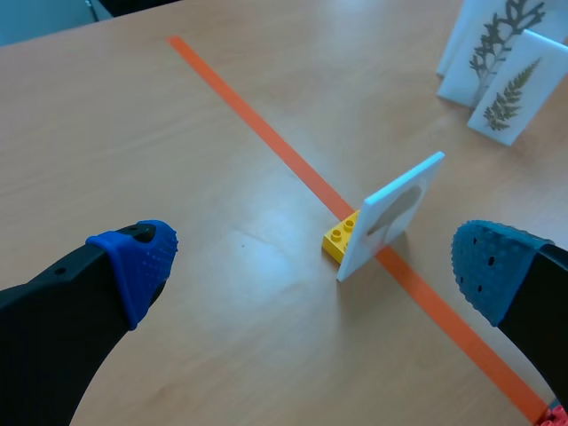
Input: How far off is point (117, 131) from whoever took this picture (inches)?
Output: around 14.8 inches
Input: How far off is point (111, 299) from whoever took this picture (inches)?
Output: around 3.3 inches
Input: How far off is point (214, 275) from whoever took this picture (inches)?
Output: around 11.4 inches
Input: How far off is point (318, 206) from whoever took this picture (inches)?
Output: around 13.1 inches
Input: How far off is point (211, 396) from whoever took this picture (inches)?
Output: around 9.5 inches
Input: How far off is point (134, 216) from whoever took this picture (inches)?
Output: around 12.6 inches
